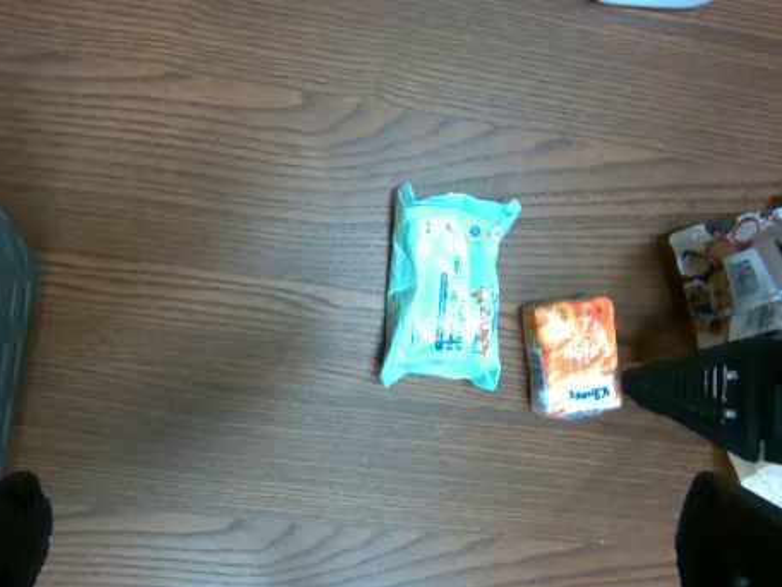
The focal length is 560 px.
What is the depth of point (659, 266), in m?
0.395
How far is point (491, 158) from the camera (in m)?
0.377
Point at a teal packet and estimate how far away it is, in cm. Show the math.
Position in the image: (453, 225)
Edge pixels: (436, 374), (459, 194)
Size in the image = sqrt((459 - 436)^2 + (374 - 194)^2) = 181 px
Real size: about 11.6 cm
Distance from the camera = focal length * real size / size in the image = 560 * 11.6 / 181 = 35.9 cm
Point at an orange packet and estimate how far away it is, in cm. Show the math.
Position in the image: (571, 345)
Edge pixels: (566, 302), (577, 416)
Size in the image = sqrt((577 - 566)^2 + (416 - 302)^2) = 115 px
Real size: about 7.6 cm
Distance from the camera = focal length * real size / size in the image = 560 * 7.6 / 115 = 37.0 cm
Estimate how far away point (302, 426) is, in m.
0.375
